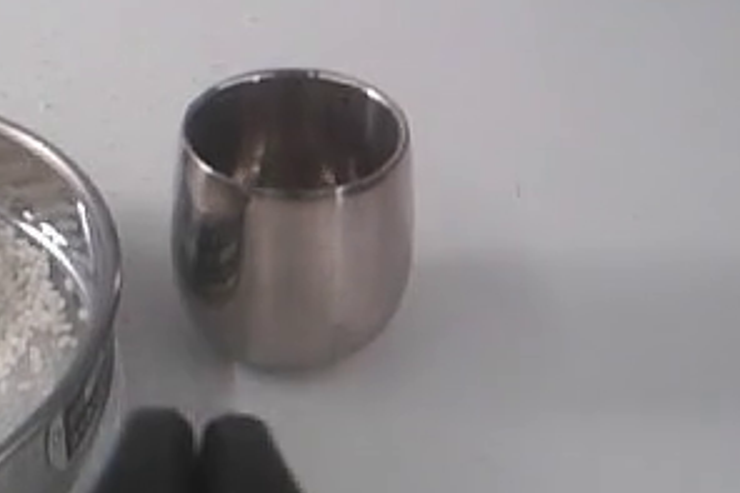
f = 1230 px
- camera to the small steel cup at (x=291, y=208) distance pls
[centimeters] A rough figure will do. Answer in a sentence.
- In this image, the depth of the small steel cup at (x=291, y=208) is roughly 34 cm.
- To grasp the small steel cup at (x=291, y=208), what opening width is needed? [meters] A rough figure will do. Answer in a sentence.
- The span of the small steel cup at (x=291, y=208) from edge to edge is 0.07 m.
